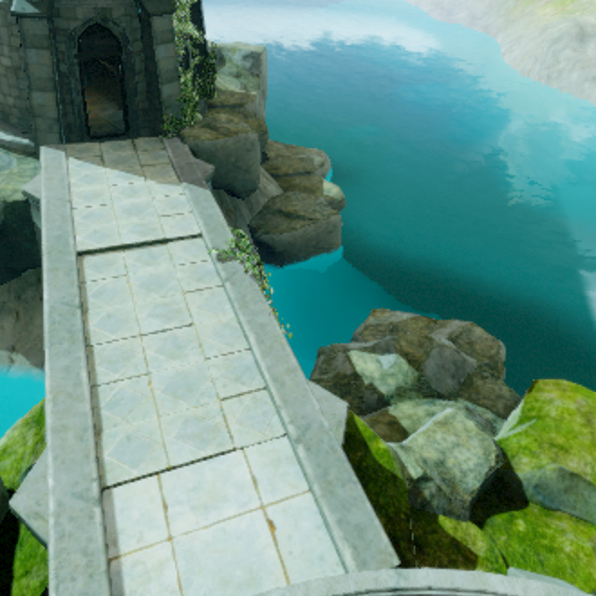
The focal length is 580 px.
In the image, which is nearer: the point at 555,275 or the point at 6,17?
the point at 6,17

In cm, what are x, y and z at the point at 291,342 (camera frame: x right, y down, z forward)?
(-18, 132, 1977)

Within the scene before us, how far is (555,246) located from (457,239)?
602 cm

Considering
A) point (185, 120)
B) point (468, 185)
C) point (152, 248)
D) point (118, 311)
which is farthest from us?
point (468, 185)

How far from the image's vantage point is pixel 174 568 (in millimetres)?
8256

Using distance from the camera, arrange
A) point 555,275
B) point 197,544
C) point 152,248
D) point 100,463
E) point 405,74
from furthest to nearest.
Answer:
point 405,74
point 555,275
point 152,248
point 100,463
point 197,544

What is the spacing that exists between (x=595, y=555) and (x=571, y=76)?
1539 inches

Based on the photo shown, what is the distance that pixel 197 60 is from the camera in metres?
20.1

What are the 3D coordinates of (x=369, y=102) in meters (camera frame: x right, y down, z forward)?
(6.64, -18.31, 51.18)

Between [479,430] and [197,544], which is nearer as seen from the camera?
[197,544]

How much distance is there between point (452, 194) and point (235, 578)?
35.2 meters

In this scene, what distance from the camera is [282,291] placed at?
862 inches

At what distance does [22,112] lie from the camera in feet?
57.2

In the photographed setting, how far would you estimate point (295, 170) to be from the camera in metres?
25.5

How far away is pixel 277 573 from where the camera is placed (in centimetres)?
826

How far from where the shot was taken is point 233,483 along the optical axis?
363 inches

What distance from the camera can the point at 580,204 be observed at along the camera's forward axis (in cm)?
3438

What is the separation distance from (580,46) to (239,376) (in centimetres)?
4333

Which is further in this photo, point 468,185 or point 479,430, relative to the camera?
point 468,185

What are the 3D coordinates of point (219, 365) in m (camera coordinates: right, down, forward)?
(-1.41, 1.14, 10.92)

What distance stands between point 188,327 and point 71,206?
5.39 meters

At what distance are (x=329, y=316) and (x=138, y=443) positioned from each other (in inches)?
532

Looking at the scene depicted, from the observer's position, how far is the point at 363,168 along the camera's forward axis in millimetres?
41426
